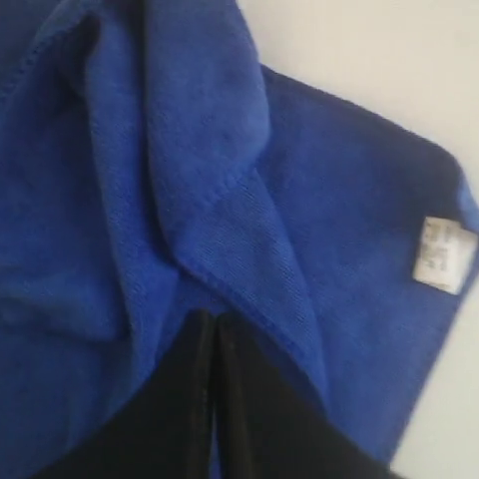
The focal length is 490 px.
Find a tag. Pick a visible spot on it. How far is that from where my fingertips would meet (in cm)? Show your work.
Where the fingertips would meet: at (211, 348), depth ≈ 12.0 cm
Tag: at (438, 255), depth ≈ 19.6 cm
Ahead = object depth - fingertip depth = 19.6 - 12.0 = 7.6 cm
Right of the fingertips ≈ 9.0 cm
Down from the fingertips ≈ -1.7 cm
Distance = √(ahead² + right² + down²) = √(7.6² + 9.0² + (-1.7)²) = 11.9 cm
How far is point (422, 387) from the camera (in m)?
0.191
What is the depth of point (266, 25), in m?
0.219
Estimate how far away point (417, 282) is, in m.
0.196
